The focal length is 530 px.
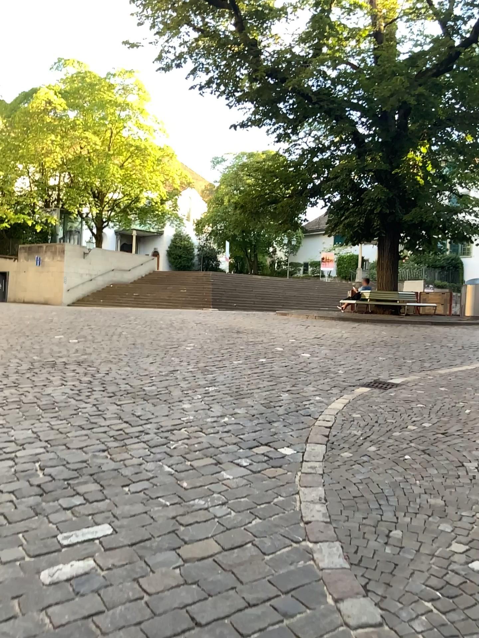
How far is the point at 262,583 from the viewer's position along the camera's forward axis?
2.36 metres

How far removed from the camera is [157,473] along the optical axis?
3.49 metres

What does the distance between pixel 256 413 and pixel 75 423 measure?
1631 millimetres

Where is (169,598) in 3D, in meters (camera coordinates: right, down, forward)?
(-0.29, 1.20, 2.21)

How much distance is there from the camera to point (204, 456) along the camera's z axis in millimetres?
3881

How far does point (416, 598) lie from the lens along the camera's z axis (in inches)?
90.2

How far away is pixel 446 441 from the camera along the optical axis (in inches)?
164

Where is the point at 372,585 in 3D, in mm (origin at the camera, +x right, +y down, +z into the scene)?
(603, 1241, 2400)

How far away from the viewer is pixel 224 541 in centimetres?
270

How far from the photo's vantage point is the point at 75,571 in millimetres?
2342

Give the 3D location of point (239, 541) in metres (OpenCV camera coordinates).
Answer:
(0.00, 1.17, 2.71)

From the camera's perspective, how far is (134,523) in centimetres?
281

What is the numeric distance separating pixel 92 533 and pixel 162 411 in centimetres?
225

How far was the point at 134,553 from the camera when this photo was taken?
2.52m
